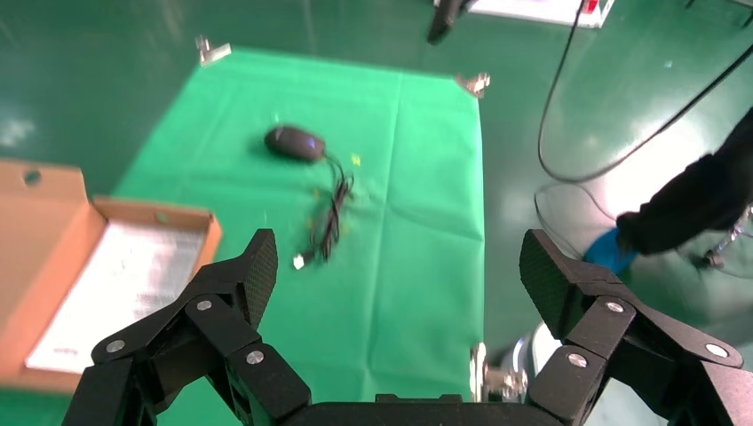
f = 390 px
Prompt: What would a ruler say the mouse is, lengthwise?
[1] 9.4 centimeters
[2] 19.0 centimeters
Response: 1

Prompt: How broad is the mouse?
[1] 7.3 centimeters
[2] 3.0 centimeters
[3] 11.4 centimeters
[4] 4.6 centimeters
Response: 4

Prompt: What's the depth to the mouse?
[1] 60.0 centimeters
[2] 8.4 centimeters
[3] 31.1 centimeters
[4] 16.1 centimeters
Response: 1

